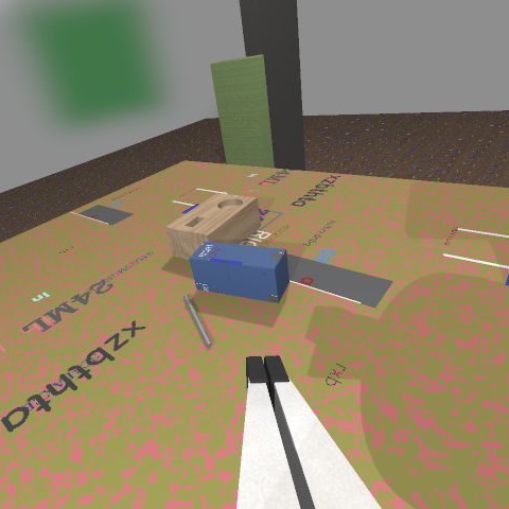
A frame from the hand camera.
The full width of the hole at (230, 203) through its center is 2.8 centimetres.
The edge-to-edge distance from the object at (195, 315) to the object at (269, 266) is 1.1 centimetres.
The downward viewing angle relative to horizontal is 31 deg.
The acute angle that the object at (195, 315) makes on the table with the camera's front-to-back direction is 21 deg.
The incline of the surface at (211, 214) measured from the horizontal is 0 deg.
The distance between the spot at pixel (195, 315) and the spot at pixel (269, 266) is 7.1 centimetres.
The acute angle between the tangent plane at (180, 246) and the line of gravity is 0 deg.
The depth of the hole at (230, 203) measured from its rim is 0.6 centimetres.
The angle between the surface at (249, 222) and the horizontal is 90 deg.
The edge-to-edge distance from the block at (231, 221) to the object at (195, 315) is 5.0 centimetres.
